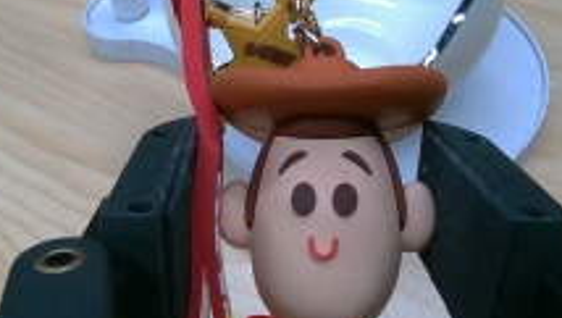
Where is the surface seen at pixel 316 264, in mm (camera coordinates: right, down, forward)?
(5, 15, 82)

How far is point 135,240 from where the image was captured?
71mm

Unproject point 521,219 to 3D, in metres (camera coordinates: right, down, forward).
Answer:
(0.029, 0.007, 0.071)

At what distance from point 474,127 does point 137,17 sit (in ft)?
0.638

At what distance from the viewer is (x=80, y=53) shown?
33.3 centimetres

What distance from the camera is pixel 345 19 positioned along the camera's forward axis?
0.922 ft

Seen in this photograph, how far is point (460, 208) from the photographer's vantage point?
8.5 cm

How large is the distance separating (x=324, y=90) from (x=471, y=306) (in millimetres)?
37

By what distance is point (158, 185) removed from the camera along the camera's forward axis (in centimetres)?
7.7

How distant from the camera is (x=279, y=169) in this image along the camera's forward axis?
88mm

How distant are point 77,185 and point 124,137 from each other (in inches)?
1.33

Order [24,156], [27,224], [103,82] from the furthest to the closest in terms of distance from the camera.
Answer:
[103,82] → [24,156] → [27,224]

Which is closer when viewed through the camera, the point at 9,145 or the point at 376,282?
the point at 376,282

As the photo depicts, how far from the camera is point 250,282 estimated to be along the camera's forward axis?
0.758 feet

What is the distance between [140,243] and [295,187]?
0.99 inches

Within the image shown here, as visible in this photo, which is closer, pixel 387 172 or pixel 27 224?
pixel 387 172

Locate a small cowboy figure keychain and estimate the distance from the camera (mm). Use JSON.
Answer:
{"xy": [321, 237], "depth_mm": 83}

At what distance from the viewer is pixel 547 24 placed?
314 millimetres
